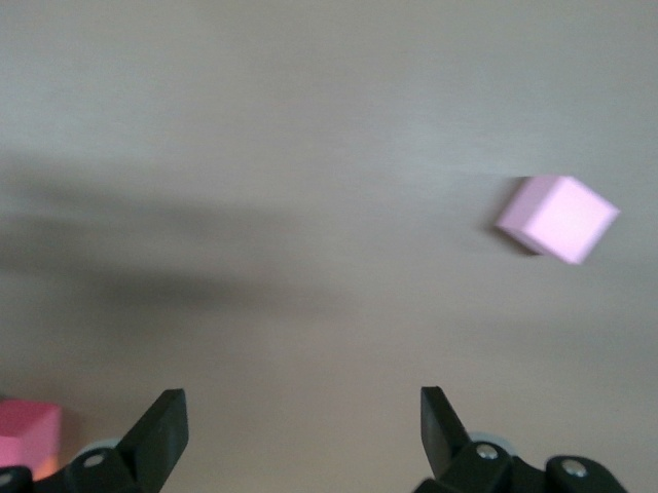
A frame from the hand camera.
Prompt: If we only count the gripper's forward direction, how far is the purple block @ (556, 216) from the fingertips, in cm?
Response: 19.9 cm

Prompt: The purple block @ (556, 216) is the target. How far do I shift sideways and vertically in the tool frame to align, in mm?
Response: right by 216 mm, up by 66 mm

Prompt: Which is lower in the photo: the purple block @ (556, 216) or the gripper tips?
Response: the gripper tips

